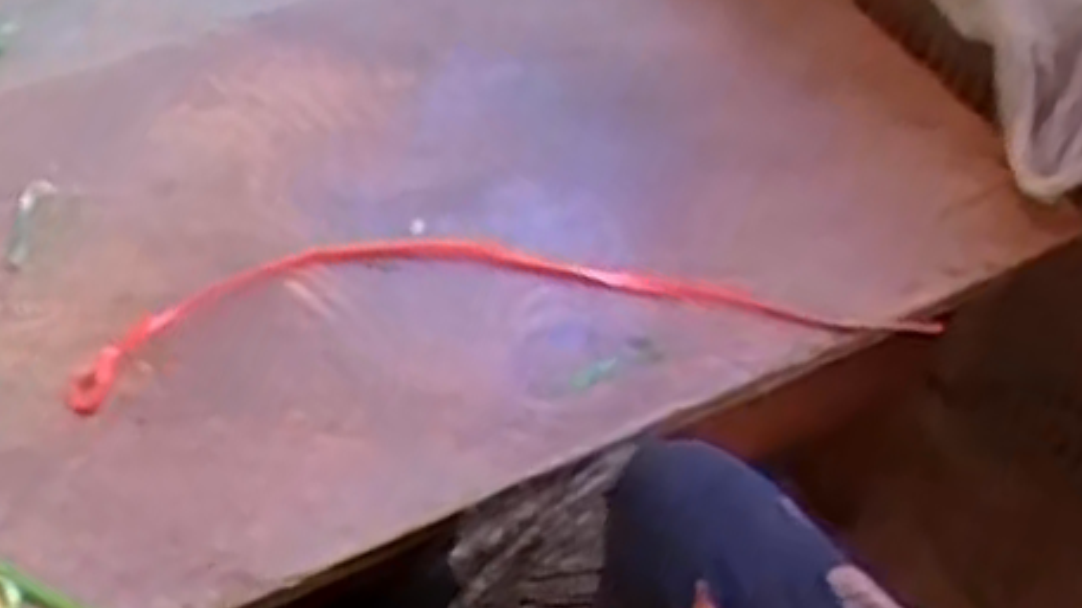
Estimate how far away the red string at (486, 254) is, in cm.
64.7
